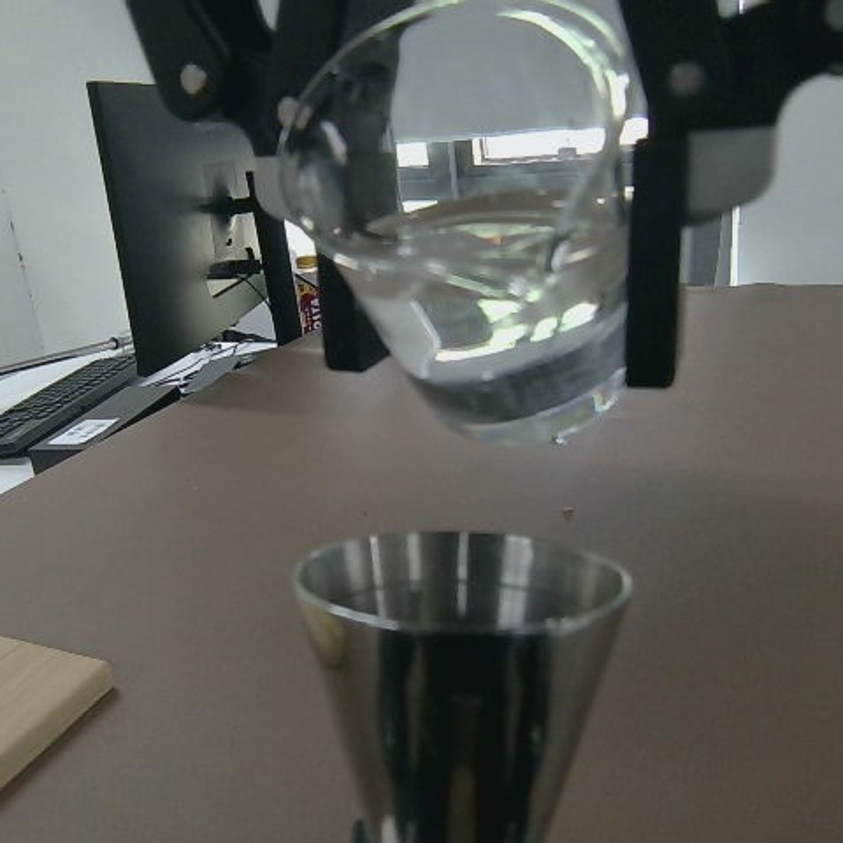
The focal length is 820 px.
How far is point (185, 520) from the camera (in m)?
0.640
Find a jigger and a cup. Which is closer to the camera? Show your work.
Jigger: at (461, 641), depth ≈ 9.4 cm
Cup: at (457, 148), depth ≈ 12.3 cm
Compare the depths: 9.4 < 12.3
Closer to the camera: jigger
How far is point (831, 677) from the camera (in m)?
0.396
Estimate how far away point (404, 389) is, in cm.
89.1
